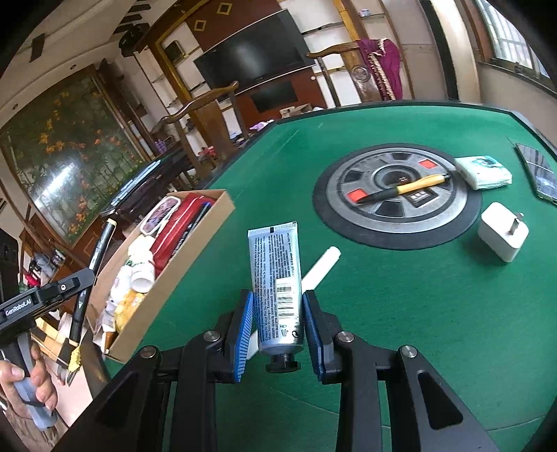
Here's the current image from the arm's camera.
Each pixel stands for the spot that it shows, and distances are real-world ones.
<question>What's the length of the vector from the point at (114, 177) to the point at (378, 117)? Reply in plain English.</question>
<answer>127.7 in or so.</answer>
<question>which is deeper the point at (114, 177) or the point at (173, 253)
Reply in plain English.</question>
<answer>It's the point at (114, 177).</answer>
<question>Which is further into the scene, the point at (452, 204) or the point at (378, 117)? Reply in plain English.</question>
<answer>That would be the point at (378, 117).</answer>
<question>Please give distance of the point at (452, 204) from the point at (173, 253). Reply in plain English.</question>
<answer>About 13.7 in.</answer>
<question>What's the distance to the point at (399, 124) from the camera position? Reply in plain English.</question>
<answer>The point at (399, 124) sits about 13.7 in away.</answer>
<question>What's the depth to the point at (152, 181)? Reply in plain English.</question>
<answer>The depth is 57.9 in.</answer>
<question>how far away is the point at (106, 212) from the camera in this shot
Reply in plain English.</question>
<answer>59.6 in from the camera.</answer>
